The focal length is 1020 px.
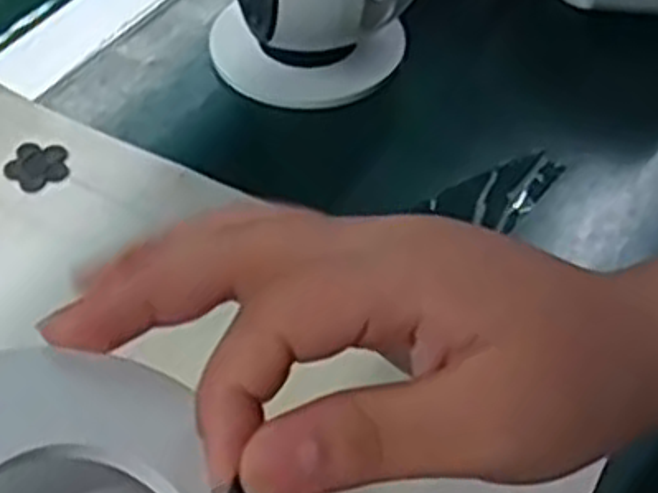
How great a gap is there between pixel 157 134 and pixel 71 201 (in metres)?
0.055

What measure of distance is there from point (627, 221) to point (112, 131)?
231 mm

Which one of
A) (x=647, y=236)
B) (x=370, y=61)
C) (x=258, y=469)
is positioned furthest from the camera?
(x=370, y=61)

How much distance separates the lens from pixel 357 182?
446mm

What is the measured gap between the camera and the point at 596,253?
41.6 cm

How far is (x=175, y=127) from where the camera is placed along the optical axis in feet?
1.521

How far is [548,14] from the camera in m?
0.528

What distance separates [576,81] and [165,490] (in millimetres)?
361

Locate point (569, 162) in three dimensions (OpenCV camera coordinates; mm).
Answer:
(107, -37, 447)

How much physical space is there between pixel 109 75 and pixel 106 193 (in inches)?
3.37

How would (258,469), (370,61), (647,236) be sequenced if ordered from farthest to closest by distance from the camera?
(370,61) → (647,236) → (258,469)

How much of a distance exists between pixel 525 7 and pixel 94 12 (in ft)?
0.727

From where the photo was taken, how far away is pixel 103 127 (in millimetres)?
465

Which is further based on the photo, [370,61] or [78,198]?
[370,61]

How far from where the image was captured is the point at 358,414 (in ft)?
0.683

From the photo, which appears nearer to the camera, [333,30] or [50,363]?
[50,363]

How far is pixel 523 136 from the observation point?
458 mm

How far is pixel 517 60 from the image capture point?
1.660 ft

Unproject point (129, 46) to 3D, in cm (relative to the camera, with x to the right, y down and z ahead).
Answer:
(-9.7, -9.7, 50.5)

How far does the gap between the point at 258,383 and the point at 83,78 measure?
317 mm

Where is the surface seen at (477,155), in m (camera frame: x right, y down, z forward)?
(0.065, -0.040, 0.445)

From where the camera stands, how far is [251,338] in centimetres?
21.1

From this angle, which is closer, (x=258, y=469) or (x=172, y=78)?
(x=258, y=469)
